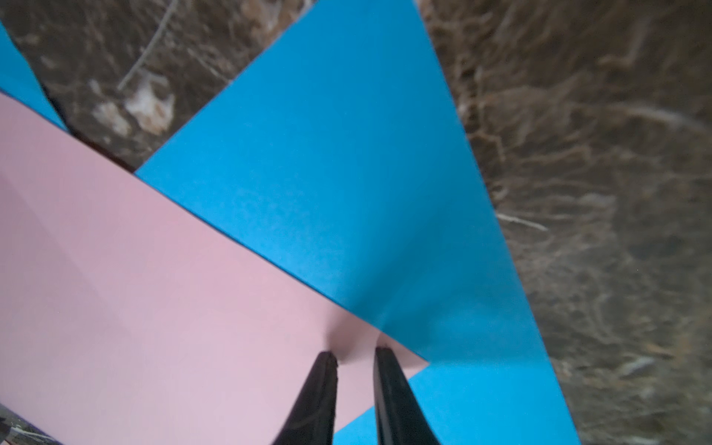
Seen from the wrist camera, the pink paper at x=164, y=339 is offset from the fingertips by 80 mm left.
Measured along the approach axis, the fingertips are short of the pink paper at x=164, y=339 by 10 mm.
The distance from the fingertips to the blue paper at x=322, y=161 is 72 mm.
